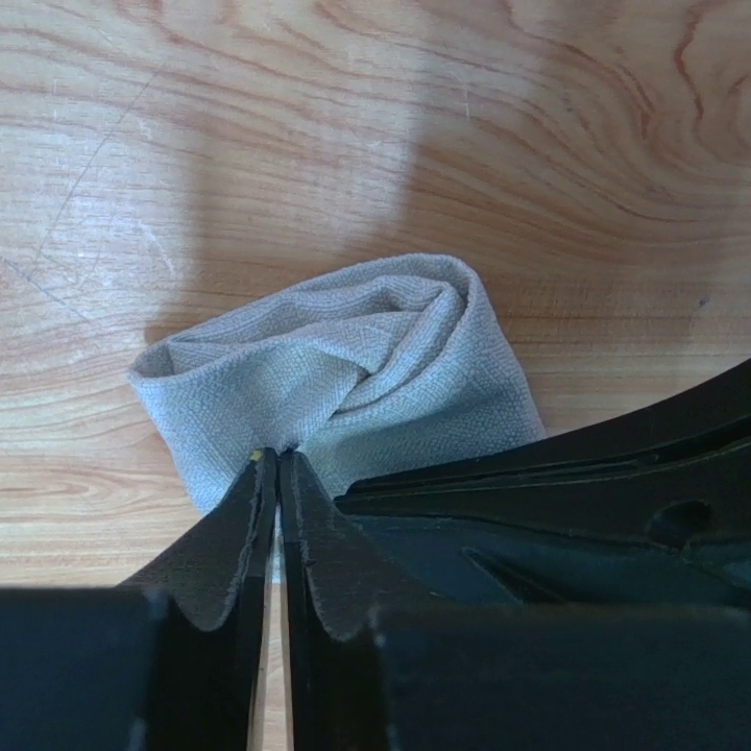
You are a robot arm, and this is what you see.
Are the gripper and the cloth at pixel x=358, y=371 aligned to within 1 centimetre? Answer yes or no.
no
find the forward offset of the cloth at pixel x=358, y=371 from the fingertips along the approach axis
roughly 1.2 centimetres
